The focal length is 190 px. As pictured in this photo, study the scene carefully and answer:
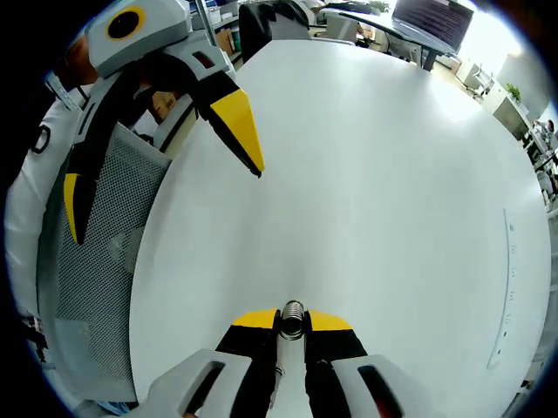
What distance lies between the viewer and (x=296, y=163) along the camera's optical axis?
0.20 meters

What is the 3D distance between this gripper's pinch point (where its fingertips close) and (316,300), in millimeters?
40

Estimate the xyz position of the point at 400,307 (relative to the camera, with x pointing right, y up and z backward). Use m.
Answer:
(0.114, -0.086, -0.146)

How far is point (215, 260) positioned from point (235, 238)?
0.03 metres

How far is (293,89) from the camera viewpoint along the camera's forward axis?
24.5 centimetres

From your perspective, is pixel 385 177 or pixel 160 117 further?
pixel 160 117

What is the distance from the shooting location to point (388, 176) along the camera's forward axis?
0.19 meters

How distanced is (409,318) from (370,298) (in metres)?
0.06

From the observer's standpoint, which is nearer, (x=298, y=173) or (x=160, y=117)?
(x=298, y=173)

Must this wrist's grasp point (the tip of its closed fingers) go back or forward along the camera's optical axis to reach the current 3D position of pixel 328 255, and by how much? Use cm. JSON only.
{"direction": "forward", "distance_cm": 4.3}

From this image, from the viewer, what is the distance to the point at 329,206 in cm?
18.2

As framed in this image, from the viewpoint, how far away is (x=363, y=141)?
204 mm

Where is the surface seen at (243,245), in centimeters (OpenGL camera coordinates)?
(-4.3, -2.2, -17.7)

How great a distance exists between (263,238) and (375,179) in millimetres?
137

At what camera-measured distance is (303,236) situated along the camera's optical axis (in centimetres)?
17.5

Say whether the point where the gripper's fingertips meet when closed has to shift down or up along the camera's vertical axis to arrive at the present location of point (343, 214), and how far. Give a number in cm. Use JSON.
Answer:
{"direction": "up", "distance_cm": 7.0}

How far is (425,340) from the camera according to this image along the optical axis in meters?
0.13

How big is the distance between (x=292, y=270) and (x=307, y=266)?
14 mm

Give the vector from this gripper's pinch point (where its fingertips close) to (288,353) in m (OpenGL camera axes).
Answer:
(-0.003, -0.062, -0.018)

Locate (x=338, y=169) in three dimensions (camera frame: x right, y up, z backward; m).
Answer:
(0.057, 0.059, -0.194)

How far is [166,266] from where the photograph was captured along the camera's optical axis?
0.18m

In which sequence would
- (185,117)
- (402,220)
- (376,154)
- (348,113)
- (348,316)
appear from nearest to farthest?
(348,316)
(402,220)
(376,154)
(348,113)
(185,117)

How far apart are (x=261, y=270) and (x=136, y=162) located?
8.96 inches

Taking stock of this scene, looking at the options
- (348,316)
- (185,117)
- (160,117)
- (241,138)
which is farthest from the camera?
(185,117)

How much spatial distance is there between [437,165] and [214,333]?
34.8cm

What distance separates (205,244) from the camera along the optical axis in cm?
18.0

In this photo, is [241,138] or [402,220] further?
[402,220]
